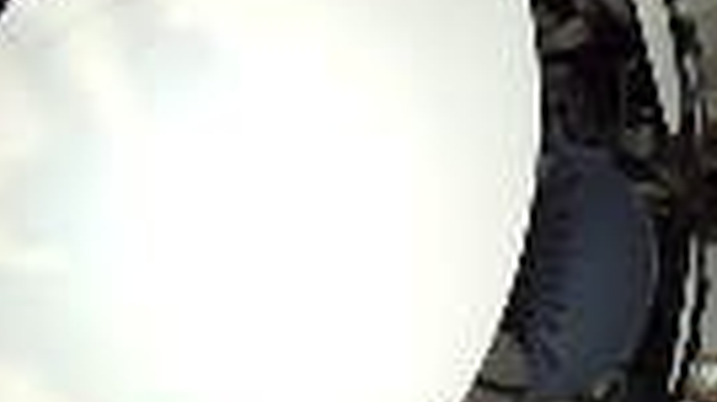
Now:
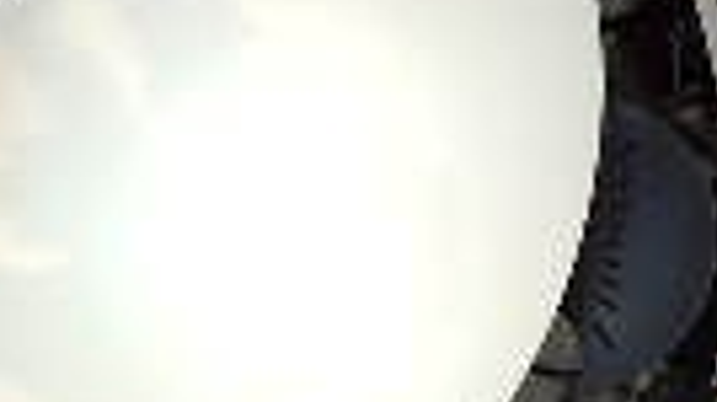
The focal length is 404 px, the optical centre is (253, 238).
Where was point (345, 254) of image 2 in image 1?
[306, 299]
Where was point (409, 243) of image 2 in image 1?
[357, 282]
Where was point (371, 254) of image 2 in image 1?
[327, 295]
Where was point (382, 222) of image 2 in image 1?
[334, 269]
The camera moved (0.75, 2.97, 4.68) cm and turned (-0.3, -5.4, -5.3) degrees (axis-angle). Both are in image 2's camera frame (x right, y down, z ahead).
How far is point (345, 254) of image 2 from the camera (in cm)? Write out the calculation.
Match in image 1: (306, 299)
Lens distortion: small
Without the rotation = (306, 299) rotated by (0.3, 5.4, 5.3) degrees = (339, 304)
Shift in y = 304 - 254 = 50 px
Pixels from centre = 304 - 238 = 66 px
Depth = (focal length · move down - pixels from centre · move ahead) / shift = (404 · 2.97 - 66 · 4.68) / 50 = (1199.88 - 308.88) / 50 = 891 / 50 = 17.8 cm
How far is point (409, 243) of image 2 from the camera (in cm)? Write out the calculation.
Match in image 1: (357, 282)
Lens distortion: small
Without the rotation = (357, 282) rotated by (0.3, 5.4, 5.3) degrees = (394, 293)
Shift in y = 293 - 243 = 50 px
Pixels from centre = 293 - 238 = 55 px
Depth = (focal length · move down - pixels from centre · move ahead) / shift = (404 · 2.97 - 55 · 4.68) / 50 = (1199.88 - 257.4) / 50 = 942.48 / 50 = 18.8 cm
